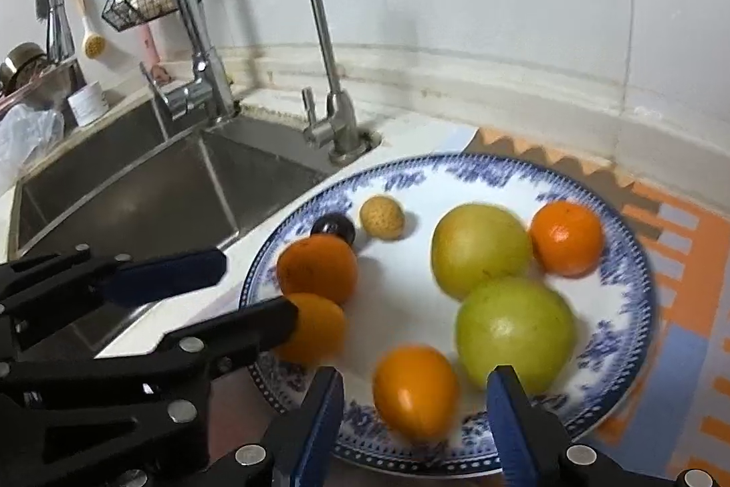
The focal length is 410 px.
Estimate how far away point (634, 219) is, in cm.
23.7
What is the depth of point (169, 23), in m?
0.68
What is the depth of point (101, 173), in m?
0.48
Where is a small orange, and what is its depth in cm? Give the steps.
Location: (312, 331)
Endpoints: (304, 368), (319, 295)
Size in pixels = sqrt((319 - 304)**2 + (368 - 295)**2) = 75 px
Physical size ~ 3.3 cm
Depth = focal length * physical size / size in pixels = 410 * 3.3 / 75 = 18.0 cm
